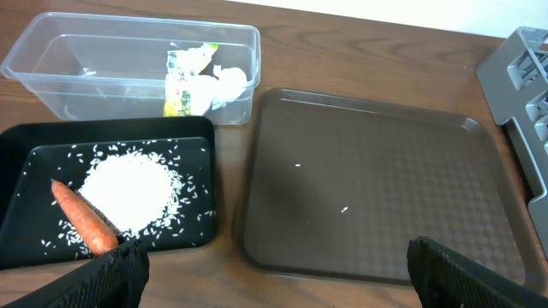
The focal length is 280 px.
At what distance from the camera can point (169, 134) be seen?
0.412m

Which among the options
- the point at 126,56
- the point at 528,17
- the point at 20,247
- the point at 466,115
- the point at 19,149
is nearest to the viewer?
the point at 20,247

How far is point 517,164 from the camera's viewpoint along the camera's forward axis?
1.521 ft

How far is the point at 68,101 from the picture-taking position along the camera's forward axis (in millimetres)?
380

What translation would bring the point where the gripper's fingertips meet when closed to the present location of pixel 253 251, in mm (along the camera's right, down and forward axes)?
(-27, 87, 252)

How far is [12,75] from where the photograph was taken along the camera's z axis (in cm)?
34.0

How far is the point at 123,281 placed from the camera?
0.084 meters

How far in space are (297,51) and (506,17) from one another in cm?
48.7

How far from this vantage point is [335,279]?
1.062 ft

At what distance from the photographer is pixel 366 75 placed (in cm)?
53.8

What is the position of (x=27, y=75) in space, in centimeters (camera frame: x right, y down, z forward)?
(-30.3, -9.6, 33.6)

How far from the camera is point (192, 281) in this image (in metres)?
0.325

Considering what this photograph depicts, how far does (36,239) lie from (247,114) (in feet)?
1.007

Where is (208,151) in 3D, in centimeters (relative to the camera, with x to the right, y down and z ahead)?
(-10.0, -0.4, 41.3)

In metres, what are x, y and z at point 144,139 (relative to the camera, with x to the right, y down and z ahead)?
(-0.195, -0.022, 0.410)

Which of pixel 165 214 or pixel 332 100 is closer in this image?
pixel 165 214

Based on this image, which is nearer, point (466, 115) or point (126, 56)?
point (126, 56)

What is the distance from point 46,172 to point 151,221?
0.164 meters

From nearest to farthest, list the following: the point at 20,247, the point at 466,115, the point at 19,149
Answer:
the point at 20,247 → the point at 19,149 → the point at 466,115

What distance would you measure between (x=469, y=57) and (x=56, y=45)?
2.554ft

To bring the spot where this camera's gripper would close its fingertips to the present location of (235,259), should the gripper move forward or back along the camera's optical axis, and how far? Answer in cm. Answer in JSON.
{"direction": "forward", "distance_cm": 24.7}

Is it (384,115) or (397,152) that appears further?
(384,115)

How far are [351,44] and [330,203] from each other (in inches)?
14.40

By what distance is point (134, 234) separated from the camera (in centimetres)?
34.2

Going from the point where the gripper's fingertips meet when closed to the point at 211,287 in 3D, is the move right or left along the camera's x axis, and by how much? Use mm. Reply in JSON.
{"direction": "left", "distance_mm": 74}

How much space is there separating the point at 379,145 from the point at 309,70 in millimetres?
194

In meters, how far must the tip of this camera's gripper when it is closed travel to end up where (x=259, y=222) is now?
0.279
